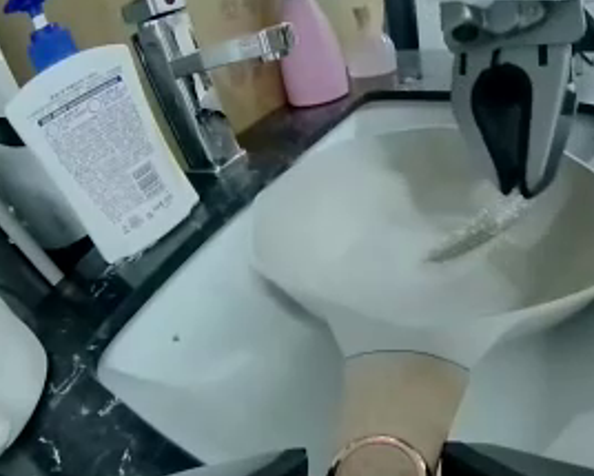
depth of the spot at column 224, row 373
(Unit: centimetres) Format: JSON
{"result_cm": 17.7}

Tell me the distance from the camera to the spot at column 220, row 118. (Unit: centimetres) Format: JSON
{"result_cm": 32.8}

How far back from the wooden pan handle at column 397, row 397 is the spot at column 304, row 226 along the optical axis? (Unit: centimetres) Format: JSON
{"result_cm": 17.1}

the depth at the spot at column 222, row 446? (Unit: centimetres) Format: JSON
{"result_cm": 14.3}

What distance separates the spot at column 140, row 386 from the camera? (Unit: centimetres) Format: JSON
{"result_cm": 18.4}

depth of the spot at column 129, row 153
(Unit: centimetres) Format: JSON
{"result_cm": 23.8}

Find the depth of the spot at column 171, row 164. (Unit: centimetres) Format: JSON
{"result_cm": 26.8}

